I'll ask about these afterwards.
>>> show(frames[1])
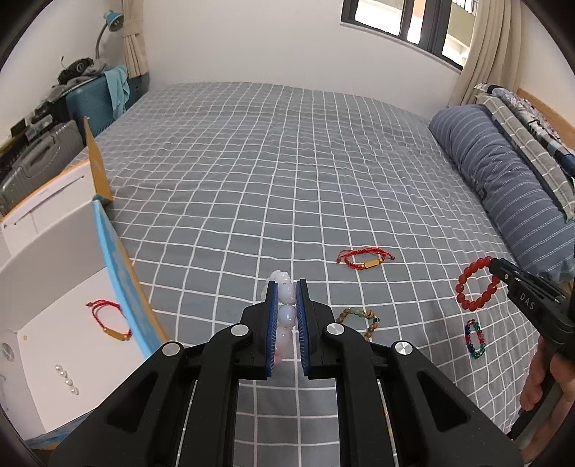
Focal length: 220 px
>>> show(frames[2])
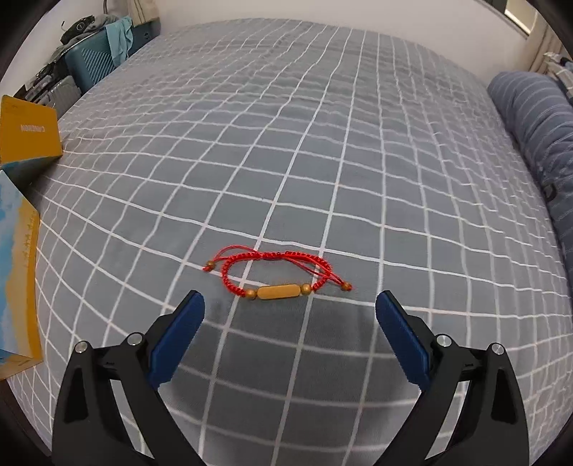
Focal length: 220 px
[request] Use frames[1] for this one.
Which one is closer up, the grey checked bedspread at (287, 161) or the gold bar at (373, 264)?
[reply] gold bar
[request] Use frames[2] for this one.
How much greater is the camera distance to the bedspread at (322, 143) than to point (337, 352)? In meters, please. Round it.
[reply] 0.11
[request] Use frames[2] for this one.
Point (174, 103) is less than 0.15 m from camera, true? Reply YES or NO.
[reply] NO
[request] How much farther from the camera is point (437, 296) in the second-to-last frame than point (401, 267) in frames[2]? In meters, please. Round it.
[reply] 0.14
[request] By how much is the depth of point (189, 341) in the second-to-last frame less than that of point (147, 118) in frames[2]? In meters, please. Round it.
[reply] 0.05
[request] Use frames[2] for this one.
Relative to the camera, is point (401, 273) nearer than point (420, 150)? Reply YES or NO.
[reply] YES
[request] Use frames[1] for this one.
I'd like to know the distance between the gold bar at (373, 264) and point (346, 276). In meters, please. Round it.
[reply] 0.05
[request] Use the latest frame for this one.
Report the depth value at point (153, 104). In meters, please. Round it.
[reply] 0.31
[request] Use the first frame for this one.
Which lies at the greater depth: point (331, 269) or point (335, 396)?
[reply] point (331, 269)
